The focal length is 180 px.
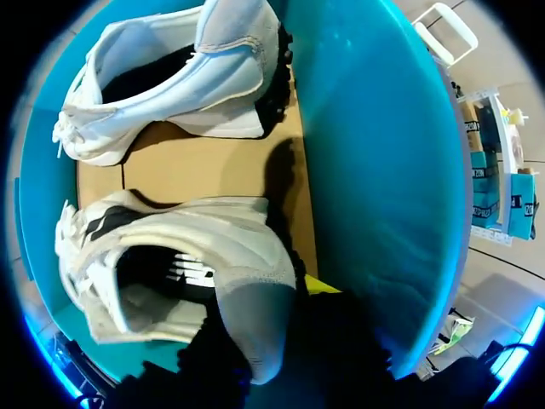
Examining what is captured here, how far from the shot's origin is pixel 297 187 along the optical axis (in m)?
0.158

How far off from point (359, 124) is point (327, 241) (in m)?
0.090

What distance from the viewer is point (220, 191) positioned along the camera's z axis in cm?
15.2

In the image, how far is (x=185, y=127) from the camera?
0.410ft

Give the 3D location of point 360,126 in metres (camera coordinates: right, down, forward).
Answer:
(0.030, -0.032, 0.060)

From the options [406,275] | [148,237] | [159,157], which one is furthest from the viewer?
[159,157]

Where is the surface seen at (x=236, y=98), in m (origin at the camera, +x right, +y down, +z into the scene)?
(-0.029, -0.066, 0.090)

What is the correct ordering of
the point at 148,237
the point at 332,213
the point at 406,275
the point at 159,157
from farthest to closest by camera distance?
the point at 159,157 → the point at 332,213 → the point at 148,237 → the point at 406,275

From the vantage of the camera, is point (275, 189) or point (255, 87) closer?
point (255, 87)

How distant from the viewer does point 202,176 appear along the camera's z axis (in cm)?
15.0

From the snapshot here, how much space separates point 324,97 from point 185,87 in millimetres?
76

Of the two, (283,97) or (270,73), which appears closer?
(270,73)

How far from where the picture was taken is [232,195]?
0.502 ft

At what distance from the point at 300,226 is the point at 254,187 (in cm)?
5.4

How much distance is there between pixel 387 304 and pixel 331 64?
0.110 metres

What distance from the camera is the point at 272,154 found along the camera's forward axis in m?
0.152

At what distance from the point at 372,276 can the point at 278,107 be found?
5.36 inches

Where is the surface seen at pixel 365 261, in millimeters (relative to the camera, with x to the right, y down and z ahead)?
(37, 23, 73)

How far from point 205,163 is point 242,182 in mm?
40

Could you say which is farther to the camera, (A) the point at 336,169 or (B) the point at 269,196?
(B) the point at 269,196

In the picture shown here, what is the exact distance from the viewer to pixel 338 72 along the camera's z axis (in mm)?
62

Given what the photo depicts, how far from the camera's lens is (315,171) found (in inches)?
5.33

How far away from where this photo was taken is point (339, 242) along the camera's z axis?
10.5 cm
